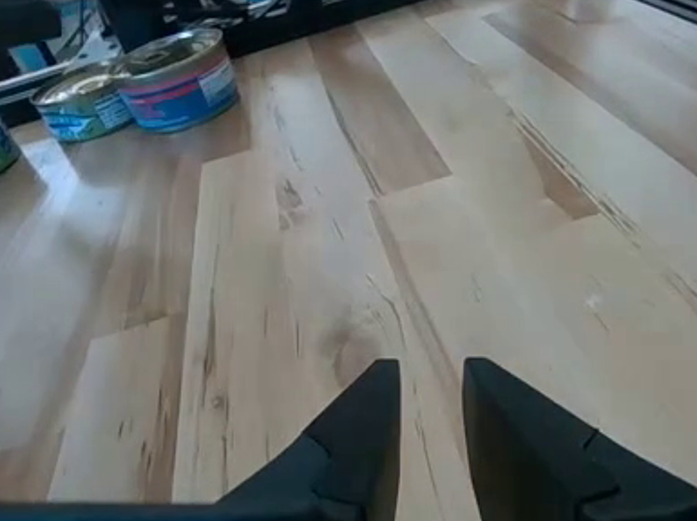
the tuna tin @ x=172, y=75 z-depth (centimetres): 39.4
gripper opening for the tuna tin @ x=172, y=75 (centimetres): 7.8
